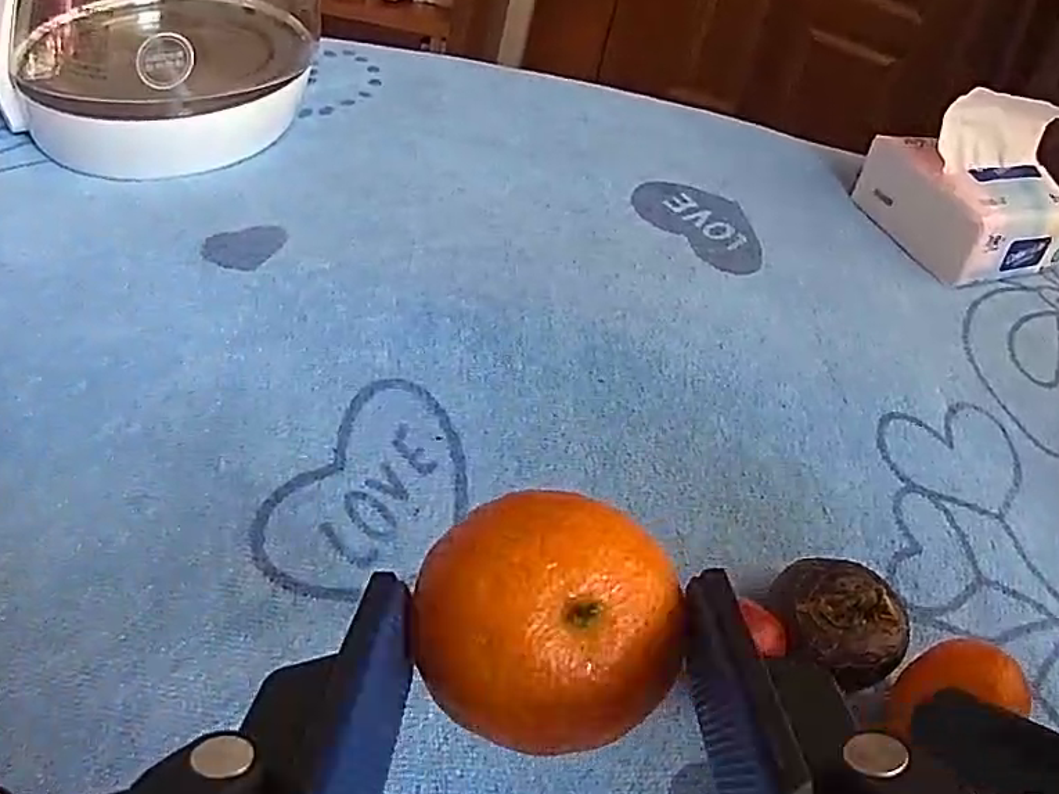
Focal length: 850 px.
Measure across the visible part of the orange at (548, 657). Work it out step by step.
True size ≈ 3.8 cm
Endpoints: (548, 491), (548, 753)
Apparent size = 753 - 491 = 262 px
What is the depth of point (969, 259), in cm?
41.4
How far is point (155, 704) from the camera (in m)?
0.172
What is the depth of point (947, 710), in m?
0.150
